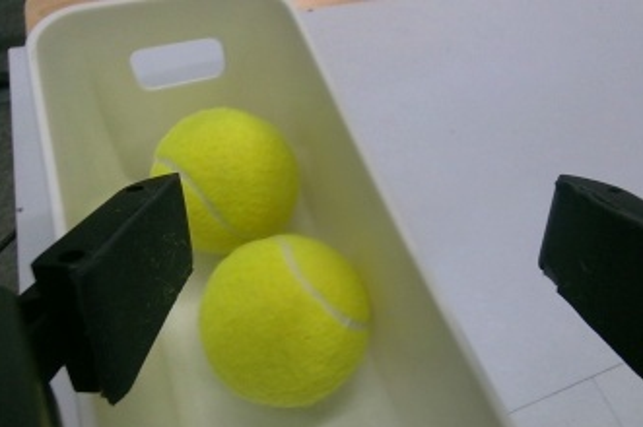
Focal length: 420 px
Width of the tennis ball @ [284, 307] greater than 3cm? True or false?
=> True.
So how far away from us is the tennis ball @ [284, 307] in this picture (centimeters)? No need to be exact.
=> 15cm.
